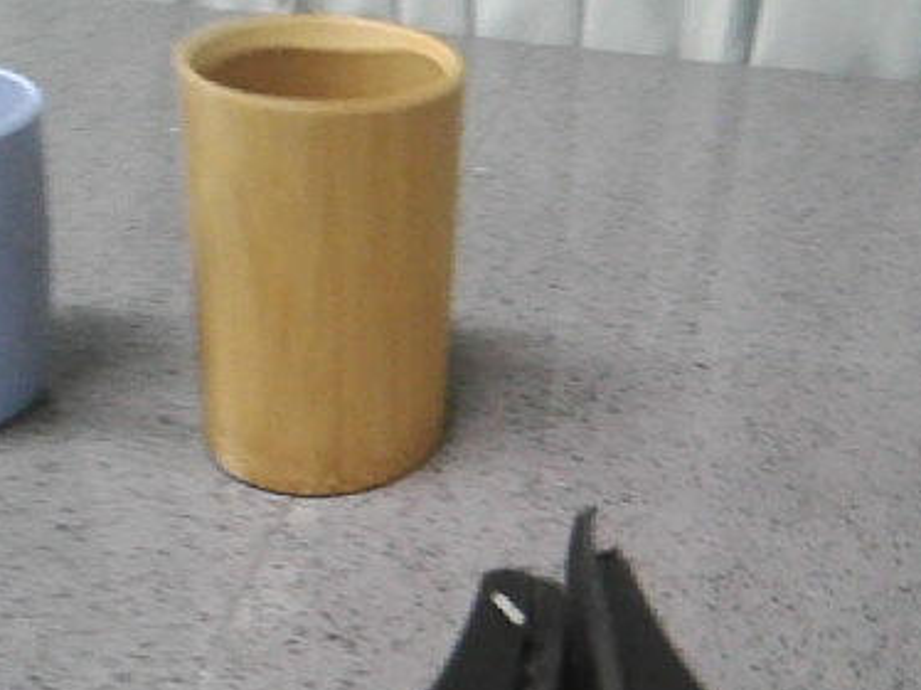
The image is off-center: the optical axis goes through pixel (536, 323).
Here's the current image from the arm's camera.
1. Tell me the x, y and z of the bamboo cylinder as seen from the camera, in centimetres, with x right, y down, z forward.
(-5.8, -1.9, 33.7)
